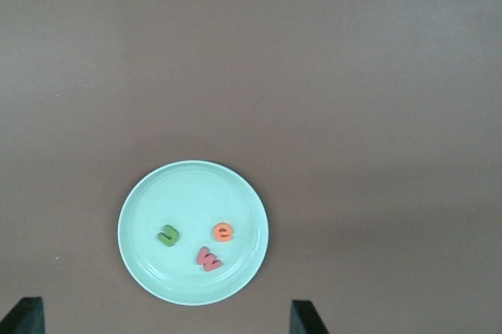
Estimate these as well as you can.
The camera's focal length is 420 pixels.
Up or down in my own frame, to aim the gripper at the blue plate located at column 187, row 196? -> In the end effector's frame, pointing straight at the blue plate located at column 187, row 196 requires the gripper to move down.
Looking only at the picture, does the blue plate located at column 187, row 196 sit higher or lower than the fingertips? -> In the picture, the blue plate located at column 187, row 196 appears higher than the fingertips.
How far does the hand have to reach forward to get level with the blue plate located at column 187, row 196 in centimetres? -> The approach depth from the fingertips to the blue plate is about 39.4 centimetres.
